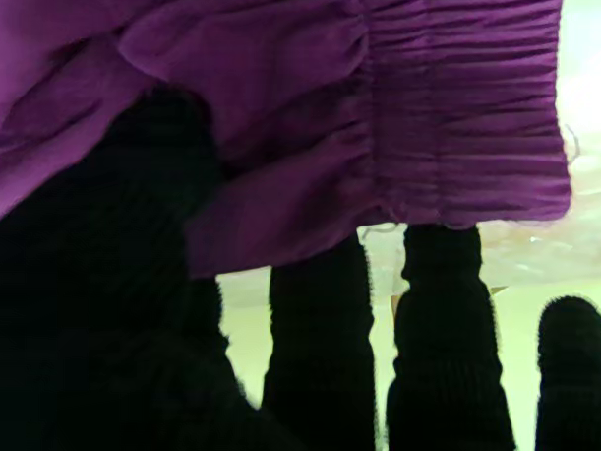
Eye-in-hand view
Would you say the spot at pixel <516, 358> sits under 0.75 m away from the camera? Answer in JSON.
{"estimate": true}
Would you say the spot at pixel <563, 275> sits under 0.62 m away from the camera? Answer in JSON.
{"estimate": true}
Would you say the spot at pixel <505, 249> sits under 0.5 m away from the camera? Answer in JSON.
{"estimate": true}
